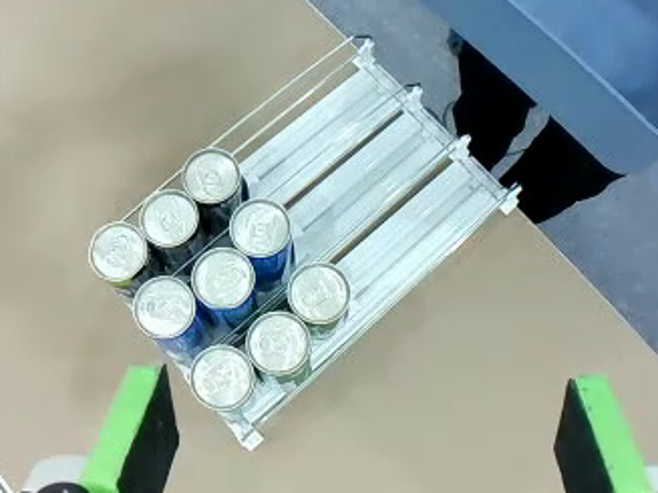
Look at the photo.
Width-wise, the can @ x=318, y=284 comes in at 5 cm.
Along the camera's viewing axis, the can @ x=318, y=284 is 58 cm out.
